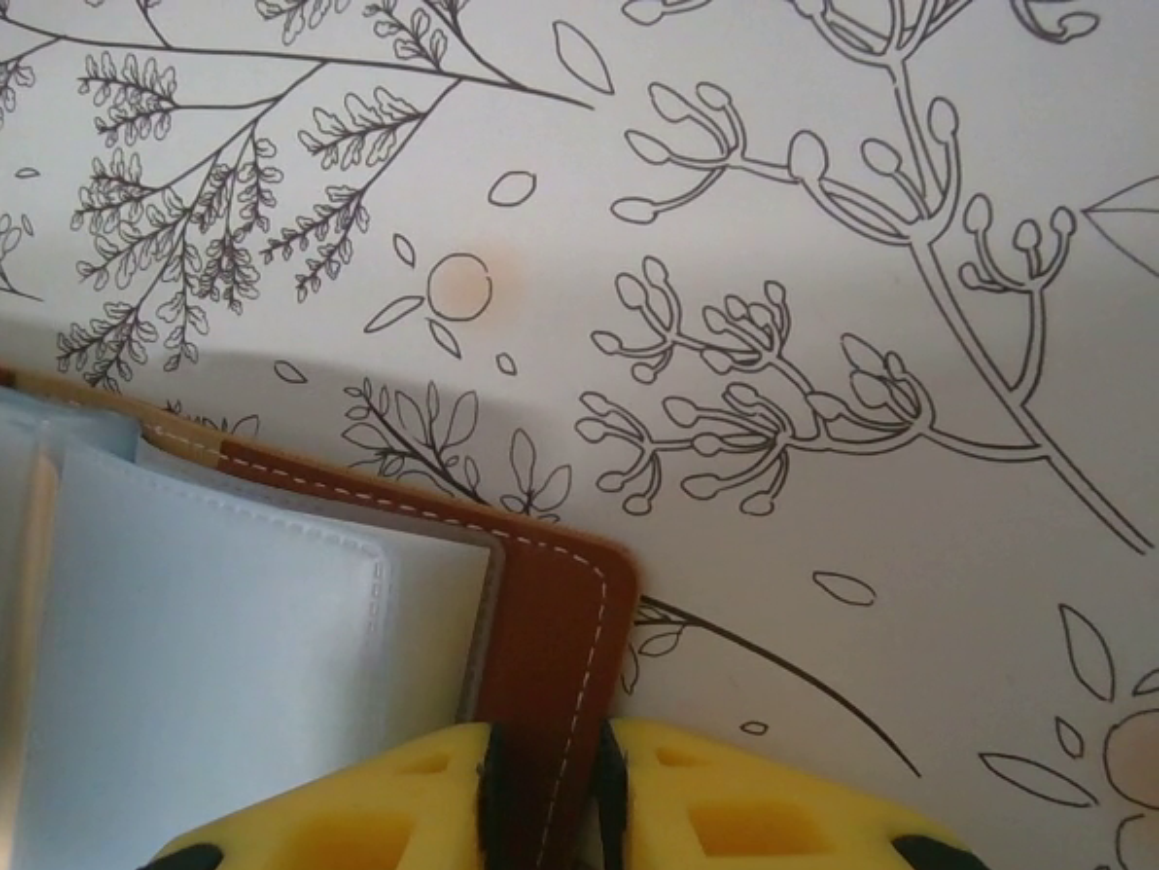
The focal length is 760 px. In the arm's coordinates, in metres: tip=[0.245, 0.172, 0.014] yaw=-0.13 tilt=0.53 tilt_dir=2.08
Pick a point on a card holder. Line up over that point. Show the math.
Card holder: pixel (547, 606)
Going straight down, the gripper lands at: (552, 756)
Error right in the picture ≈ 0.000 m
Error up in the picture ≈ 0.019 m
Picture right, in the arm's axes = (cos(yaw), sin(yaw)) = (cos(-0.13), sin(-0.13)) = (0.992, -0.130)
Picture up, in the arm's axes = (-sin(yaw), cos(yaw)) = (0.130, 0.992)
Move = error right * picture right + error up * picture up = 0.000 * (0.992, -0.130) + 0.019 * (0.130, 0.992) = (0.002, 0.019) m
Goal = tip + move = (0.245, 0.172) + (0.002, 0.019) = (0.247, 0.191) m
Length of the move = sqrt(0.002^2 + 0.019^2) = 0.019 m
Lined up before the move (within 0.02 m)? 0.019 < 0.02, so yes
